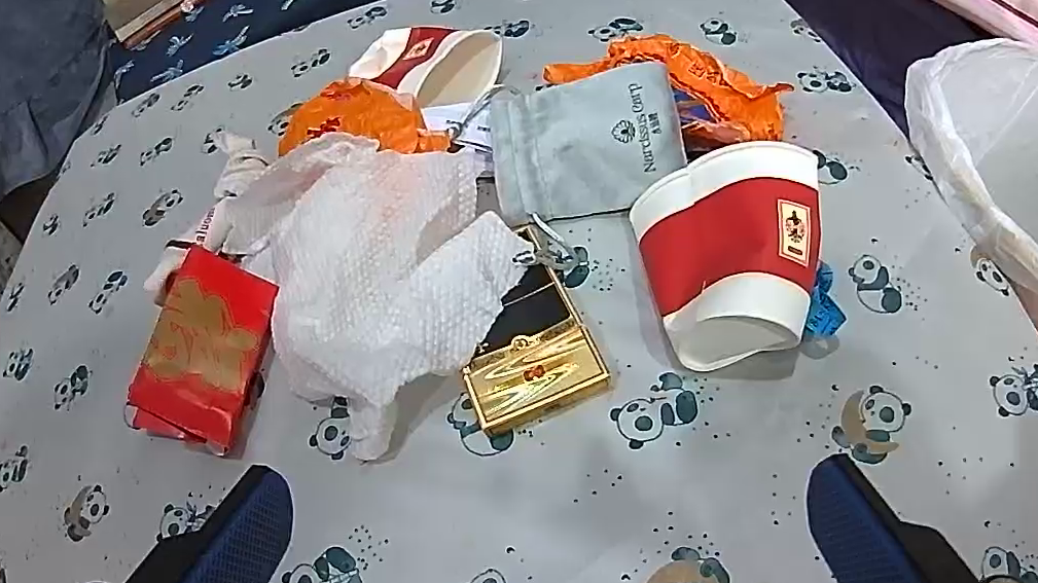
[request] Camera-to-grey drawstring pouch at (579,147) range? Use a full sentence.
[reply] From the lens, the grey drawstring pouch at (579,147) is about 30.7 cm away.
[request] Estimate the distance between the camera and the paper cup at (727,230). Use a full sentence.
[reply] The paper cup at (727,230) is at a depth of 24.2 cm.
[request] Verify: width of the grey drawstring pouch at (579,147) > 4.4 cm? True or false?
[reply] true
